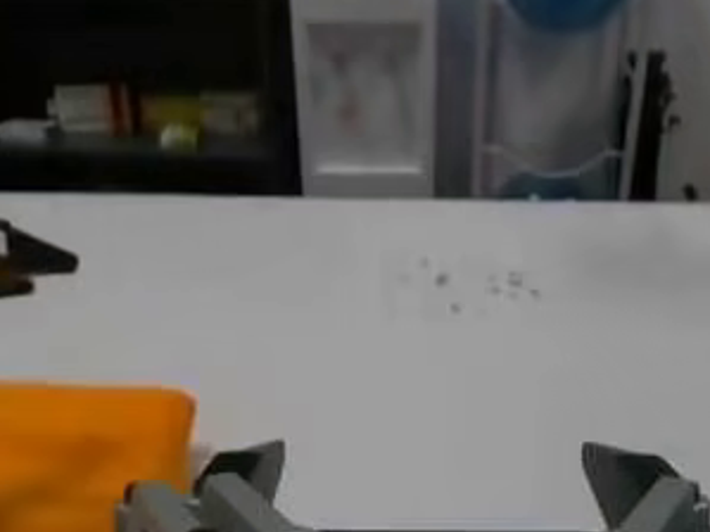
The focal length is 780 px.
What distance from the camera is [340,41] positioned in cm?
160.5

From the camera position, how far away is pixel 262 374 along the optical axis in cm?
48.8

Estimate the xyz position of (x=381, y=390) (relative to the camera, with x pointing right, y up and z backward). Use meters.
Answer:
(0.016, -0.075, -0.468)

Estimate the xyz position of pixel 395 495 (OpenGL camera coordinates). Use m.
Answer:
(0.021, -0.116, -0.390)

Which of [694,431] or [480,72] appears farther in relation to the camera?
[480,72]

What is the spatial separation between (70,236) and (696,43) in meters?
1.691

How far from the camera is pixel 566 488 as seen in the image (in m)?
0.390

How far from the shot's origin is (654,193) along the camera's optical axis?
190.9 centimetres

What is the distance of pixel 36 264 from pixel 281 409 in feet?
0.680

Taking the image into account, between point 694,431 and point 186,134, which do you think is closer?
point 694,431

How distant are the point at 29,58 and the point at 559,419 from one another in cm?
200.2

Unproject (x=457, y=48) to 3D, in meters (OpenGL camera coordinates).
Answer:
(0.252, 0.532, -1.901)

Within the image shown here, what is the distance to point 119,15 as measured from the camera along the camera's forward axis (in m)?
2.000

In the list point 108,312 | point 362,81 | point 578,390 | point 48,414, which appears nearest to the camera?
point 48,414

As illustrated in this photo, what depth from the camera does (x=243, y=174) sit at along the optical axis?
2083 mm

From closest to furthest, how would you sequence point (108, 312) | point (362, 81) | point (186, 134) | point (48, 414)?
point (48, 414), point (108, 312), point (362, 81), point (186, 134)

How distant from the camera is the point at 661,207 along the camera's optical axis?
690 mm

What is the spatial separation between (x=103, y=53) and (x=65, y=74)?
4.96 inches

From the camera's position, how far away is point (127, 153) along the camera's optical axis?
6.119 ft

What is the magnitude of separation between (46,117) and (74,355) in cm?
180.2

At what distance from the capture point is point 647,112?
1.836 metres

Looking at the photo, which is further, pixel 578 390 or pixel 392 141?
pixel 392 141

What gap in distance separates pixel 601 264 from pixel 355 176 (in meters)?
1.168
